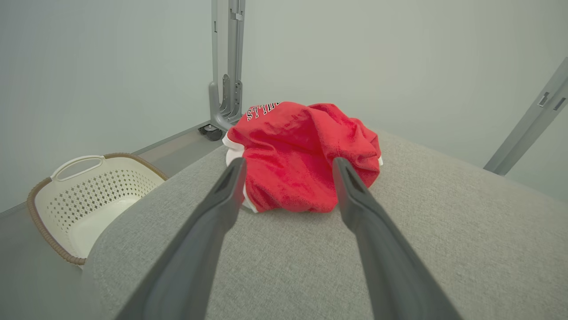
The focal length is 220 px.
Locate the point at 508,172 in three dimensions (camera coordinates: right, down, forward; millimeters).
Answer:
(697, 59, 642)

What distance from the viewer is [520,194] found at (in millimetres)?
338

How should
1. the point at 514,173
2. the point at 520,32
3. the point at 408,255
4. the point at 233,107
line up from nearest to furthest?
the point at 408,255 → the point at 520,32 → the point at 514,173 → the point at 233,107

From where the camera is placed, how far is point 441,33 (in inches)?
22.63

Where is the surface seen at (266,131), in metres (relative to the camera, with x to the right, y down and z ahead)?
(-0.021, -0.027, 0.269)

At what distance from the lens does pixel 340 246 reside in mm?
224

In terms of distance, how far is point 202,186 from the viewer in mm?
276

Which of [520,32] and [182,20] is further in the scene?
[182,20]

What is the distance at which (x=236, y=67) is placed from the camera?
3.101 feet

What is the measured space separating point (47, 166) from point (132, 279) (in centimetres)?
61.5

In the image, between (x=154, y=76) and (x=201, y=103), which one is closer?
(x=154, y=76)

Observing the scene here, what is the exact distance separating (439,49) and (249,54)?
669 millimetres

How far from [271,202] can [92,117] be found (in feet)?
2.107

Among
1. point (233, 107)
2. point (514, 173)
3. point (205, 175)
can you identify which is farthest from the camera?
point (233, 107)

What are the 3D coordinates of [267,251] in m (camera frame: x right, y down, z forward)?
(-0.015, 0.096, 0.212)

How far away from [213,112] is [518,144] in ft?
3.469

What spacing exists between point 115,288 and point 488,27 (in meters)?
0.860

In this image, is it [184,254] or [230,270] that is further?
[230,270]

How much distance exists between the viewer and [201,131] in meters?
1.000

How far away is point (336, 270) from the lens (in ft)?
0.672

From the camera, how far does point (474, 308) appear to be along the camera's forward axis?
0.187 m

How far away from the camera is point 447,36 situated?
0.572 metres

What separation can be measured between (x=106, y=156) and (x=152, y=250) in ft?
1.883
